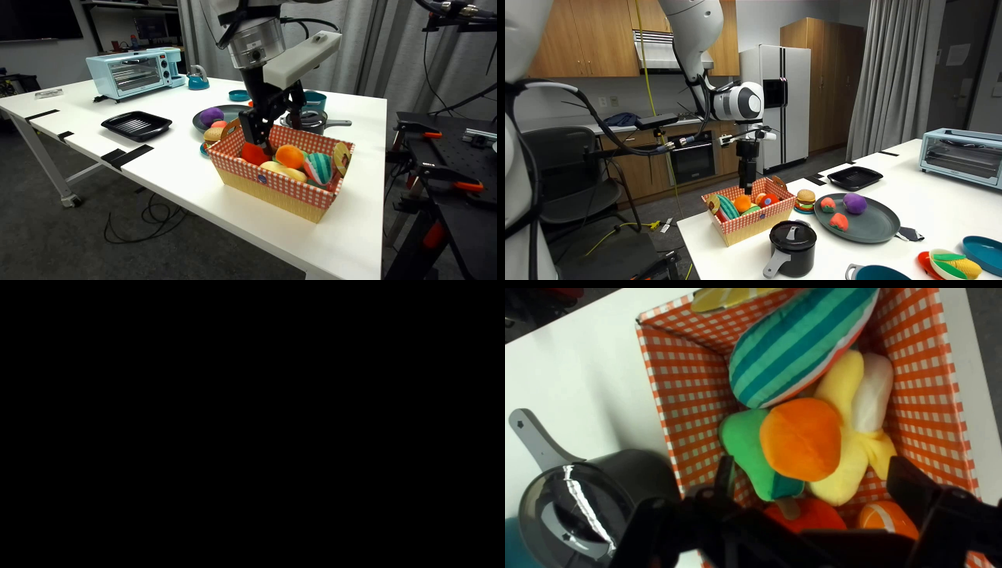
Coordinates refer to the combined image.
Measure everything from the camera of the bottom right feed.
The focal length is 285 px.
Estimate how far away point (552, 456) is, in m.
0.263
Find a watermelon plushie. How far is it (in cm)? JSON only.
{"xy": [800, 346], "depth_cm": 15.1}
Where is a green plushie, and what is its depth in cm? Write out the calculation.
Pixel: (748, 451)
Edges: (737, 413), (779, 498)
Span in pixels = √((779 − 737)² + (498 − 413)²) = 95 px
Physical span ≈ 7.4 cm
Distance = focal length × physical span / span in pixels = 285 × 7.4 / 95 = 22.2 cm
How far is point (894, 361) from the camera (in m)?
0.201
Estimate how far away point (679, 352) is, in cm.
21.7
